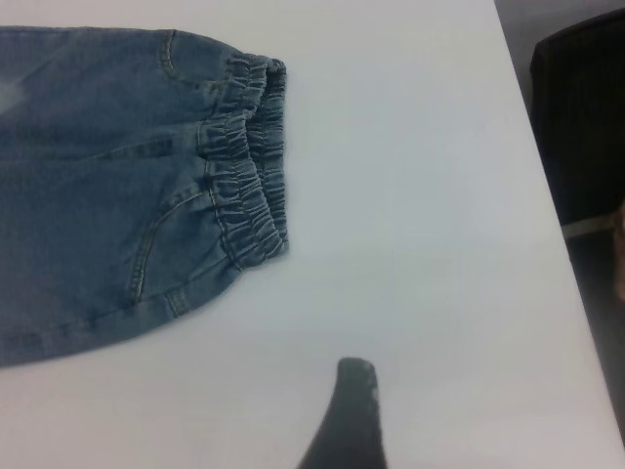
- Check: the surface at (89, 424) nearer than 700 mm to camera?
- yes
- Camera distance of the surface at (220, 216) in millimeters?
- about 509 mm
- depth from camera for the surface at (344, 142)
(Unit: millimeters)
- about 543 mm
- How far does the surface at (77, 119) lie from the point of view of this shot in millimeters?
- about 573 mm
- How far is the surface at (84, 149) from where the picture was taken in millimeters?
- about 556 mm
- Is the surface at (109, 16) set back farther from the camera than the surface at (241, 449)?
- yes
